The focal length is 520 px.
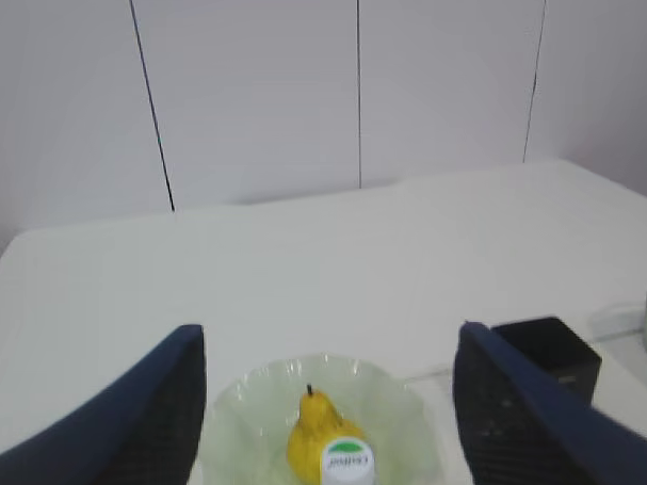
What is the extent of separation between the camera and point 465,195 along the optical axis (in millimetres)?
1065

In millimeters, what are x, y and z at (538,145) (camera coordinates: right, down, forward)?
(485, -219, 1182)

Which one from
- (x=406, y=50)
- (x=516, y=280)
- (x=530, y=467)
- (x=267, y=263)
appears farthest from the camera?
(x=406, y=50)

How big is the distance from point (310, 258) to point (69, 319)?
1.217 ft

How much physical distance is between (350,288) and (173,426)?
2.287 feet

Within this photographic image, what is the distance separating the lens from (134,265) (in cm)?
88.6

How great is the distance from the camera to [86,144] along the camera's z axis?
3.189ft

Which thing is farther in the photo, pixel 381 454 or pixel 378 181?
pixel 378 181

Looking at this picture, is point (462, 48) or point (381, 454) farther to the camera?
point (462, 48)

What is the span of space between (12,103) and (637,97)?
127.0 cm

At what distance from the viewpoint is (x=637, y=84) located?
3.779 ft

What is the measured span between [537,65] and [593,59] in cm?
12.4

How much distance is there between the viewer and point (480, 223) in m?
0.95

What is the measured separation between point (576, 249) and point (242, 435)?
614 millimetres

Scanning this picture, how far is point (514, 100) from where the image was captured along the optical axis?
3.654 feet

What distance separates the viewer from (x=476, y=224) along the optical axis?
95.1cm

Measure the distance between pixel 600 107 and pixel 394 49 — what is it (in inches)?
19.88

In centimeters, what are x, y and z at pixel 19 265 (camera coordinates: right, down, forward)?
(-52.1, 4.0, 90.7)

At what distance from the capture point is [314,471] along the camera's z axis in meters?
0.46

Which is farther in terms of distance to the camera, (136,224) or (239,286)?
(136,224)

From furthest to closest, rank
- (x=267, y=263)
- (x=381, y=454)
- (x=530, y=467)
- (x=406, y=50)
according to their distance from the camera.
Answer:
(x=406, y=50) > (x=267, y=263) > (x=381, y=454) > (x=530, y=467)

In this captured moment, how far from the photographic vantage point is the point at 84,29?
0.88 meters

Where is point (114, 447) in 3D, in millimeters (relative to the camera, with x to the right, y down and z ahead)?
(-28, 28, 73)
